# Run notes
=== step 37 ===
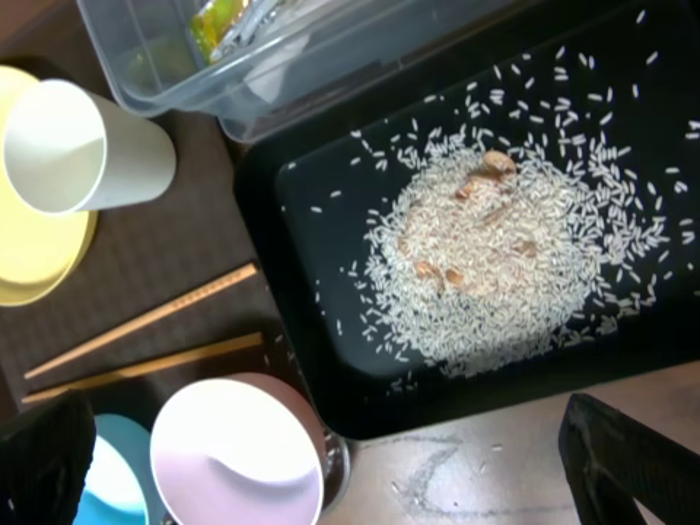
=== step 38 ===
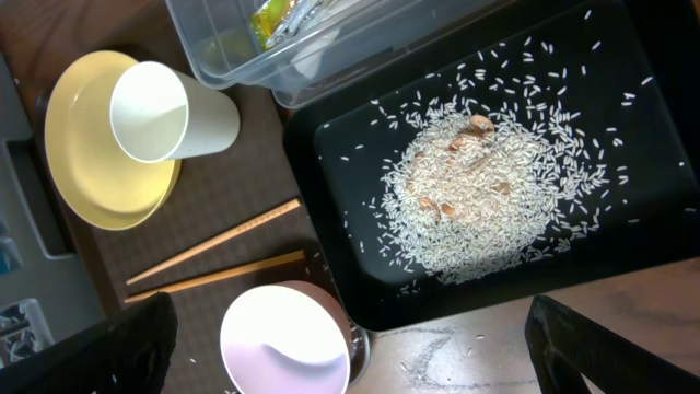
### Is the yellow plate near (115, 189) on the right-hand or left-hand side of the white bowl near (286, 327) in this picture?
left

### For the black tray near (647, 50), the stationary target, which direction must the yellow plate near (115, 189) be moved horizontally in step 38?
right

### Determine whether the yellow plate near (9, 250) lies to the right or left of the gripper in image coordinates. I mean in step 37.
left

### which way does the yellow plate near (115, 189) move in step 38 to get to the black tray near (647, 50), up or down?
up

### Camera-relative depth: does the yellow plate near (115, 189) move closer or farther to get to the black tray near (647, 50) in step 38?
closer

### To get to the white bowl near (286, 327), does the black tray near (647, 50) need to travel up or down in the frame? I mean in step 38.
down

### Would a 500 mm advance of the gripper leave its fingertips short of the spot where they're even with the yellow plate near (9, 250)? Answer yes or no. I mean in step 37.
no

